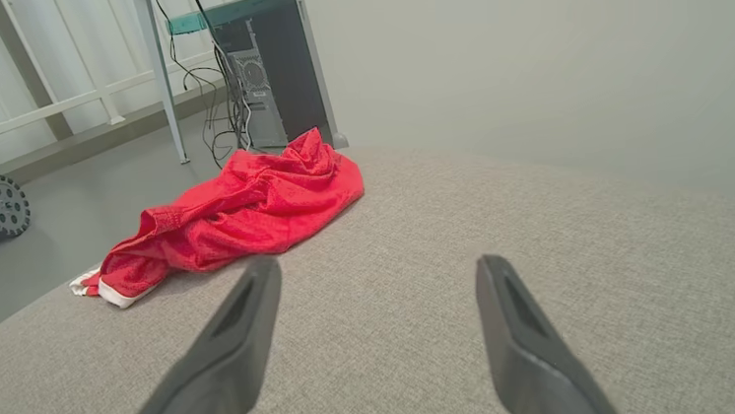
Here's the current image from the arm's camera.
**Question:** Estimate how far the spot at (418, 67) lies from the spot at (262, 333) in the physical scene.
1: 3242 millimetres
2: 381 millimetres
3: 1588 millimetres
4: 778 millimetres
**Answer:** 4

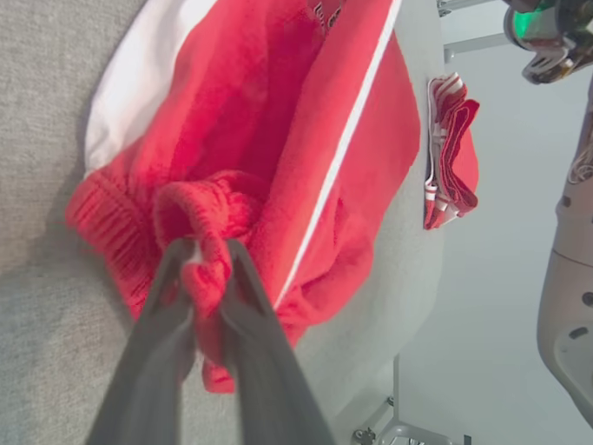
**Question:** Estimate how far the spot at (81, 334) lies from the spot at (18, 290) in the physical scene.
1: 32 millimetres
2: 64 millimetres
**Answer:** 1

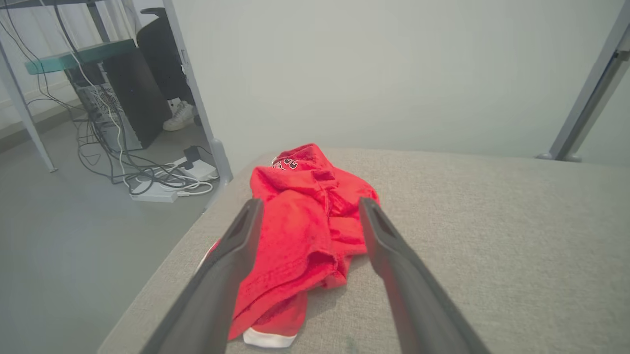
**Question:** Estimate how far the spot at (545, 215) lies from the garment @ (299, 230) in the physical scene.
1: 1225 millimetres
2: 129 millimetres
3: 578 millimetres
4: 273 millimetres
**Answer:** 4

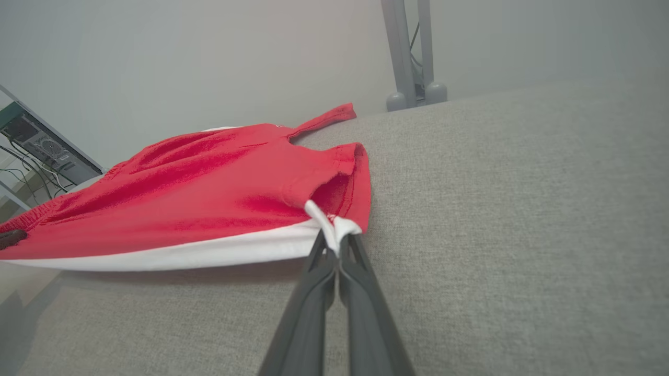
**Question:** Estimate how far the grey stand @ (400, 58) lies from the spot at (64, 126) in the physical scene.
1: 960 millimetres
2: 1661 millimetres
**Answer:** 1

